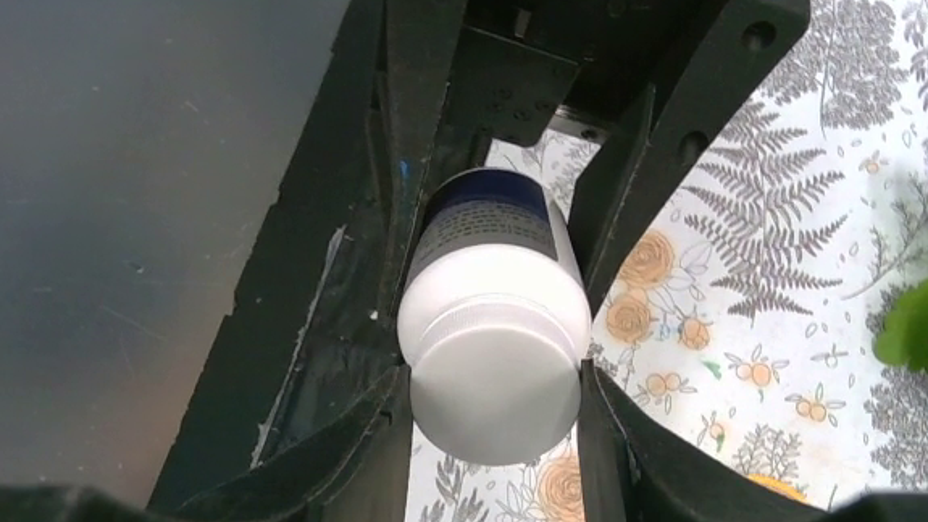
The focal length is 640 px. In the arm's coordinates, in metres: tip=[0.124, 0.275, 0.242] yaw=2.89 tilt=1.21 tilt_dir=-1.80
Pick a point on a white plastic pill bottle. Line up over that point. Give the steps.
White plastic pill bottle: pixel (494, 324)
Where the gripper would land: (498, 381)
Offset right in the image ≈ 0.000 m
Offset up in the image ≈ 0.008 m
Image right, in the arm's axes = (cos(yaw), sin(yaw)) = (cos(2.89), sin(2.89)) = (-0.969, 0.249)
Image up, in the arm's axes = (-sin(yaw), cos(yaw)) = (-0.249, -0.969)
Move = offset right × image right + offset up × image up = 0.000 × (-0.969, 0.249) + 0.008 × (-0.249, -0.969) = (-0.002, -0.008) m
New position = tip + move = (0.124, 0.275) + (-0.002, -0.008) = (0.122, 0.267) m
Distance to move = √((-0.002)² + (-0.008)²) = 0.008 m
Already lined up (within 0.02 m)? 0.008 < 0.02, so yes
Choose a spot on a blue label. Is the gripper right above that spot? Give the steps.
Blue label: pixel (497, 186)
Where the gripper would land: (498, 381)
Offset right in the image ≈ -0.002 m
Offset up in the image ≈ 0.060 m
Image right, in the arm's axes = (cos(yaw), sin(yaw)) = (cos(2.89), sin(2.89)) = (-0.969, 0.249)
Image up, in the arm's axes = (-sin(yaw), cos(yaw)) = (-0.249, -0.969)
Move = offset right × image right + offset up × image up = -0.002 × (-0.969, 0.249) + 0.060 × (-0.249, -0.969) = (-0.013, -0.059) m
New position = tip + move = (0.124, 0.275) + (-0.013, -0.059) = (0.111, 0.216) m
Distance to move = √((-0.013)² + (-0.059)²) = 0.060 m
Lined up (within 0.02 m)? 0.060 ≥ 0.02, so no
